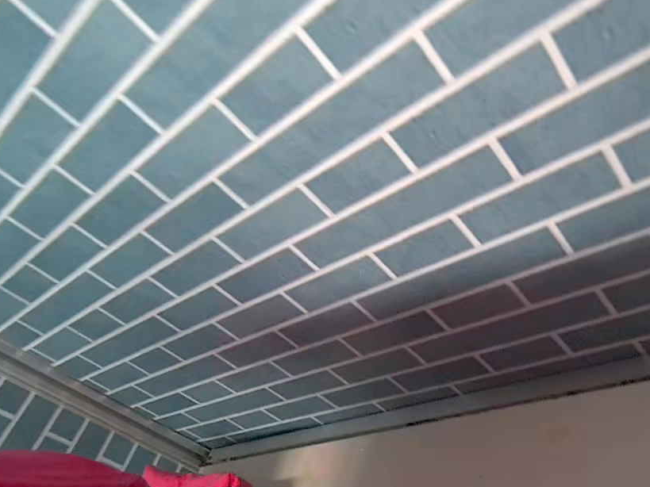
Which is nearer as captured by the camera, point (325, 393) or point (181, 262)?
point (181, 262)

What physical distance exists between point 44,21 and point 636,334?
1.658ft

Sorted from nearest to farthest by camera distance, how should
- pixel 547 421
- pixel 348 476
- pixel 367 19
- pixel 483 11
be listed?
1. pixel 483 11
2. pixel 367 19
3. pixel 547 421
4. pixel 348 476

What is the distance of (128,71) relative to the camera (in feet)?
1.382

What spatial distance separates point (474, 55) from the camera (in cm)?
31.6

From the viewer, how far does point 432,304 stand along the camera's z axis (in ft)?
1.625

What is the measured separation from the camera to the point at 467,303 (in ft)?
1.572

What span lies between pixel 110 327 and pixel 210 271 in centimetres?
22.9

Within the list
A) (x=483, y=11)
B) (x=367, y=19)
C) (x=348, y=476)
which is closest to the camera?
(x=483, y=11)

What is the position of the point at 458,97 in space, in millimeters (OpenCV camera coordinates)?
(88, -86, 338)

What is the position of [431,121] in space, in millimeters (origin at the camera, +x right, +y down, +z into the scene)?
(75, -76, 358)

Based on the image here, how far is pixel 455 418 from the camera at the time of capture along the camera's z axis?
22.02 inches

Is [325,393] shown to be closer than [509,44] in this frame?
No

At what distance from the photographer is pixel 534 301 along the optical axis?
447 mm

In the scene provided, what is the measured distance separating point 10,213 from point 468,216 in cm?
45.5

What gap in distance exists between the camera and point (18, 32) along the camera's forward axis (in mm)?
432

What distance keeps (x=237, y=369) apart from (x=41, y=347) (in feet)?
0.985

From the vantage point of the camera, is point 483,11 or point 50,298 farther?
point 50,298

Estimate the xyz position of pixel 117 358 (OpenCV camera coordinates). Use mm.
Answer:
(-265, 150, 795)

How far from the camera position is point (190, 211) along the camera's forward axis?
0.513 m

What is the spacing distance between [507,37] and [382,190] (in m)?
0.149

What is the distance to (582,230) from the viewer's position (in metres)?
0.375

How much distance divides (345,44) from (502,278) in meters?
0.221
